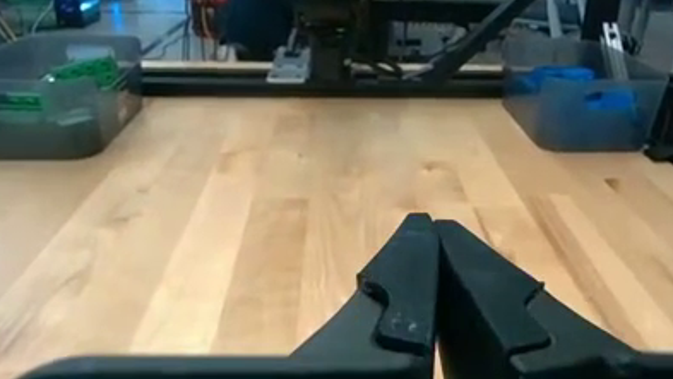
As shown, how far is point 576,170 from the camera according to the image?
21.42 inches

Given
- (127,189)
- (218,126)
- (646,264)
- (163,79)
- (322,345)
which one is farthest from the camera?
(163,79)

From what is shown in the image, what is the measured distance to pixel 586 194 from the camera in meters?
0.498

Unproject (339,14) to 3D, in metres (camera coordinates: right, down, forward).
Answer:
(0.005, -0.228, 0.710)

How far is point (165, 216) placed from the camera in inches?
18.55

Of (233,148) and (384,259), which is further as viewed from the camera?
(233,148)

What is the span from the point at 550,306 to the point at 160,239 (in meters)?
0.408

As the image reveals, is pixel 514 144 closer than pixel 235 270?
No

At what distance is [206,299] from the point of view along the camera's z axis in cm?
37.4

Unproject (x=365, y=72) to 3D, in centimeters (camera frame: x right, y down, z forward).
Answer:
(4.2, -16.6, 77.9)

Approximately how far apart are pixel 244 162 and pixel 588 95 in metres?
0.366

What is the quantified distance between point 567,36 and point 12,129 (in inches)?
26.28

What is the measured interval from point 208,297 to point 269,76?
45.1 centimetres

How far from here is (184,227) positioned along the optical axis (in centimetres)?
45.7

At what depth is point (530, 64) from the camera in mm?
709

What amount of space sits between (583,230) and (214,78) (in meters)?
0.550

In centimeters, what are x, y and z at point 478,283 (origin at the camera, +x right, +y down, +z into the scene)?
(2.0, 1.3, 7.8)

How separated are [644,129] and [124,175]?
541 mm

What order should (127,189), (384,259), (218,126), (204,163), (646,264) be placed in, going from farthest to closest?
(218,126) > (204,163) > (127,189) > (646,264) > (384,259)

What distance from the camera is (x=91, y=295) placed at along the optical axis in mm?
380

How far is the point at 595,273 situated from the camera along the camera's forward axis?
0.390 metres

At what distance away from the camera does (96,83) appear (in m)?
0.568

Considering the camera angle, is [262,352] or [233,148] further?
[233,148]
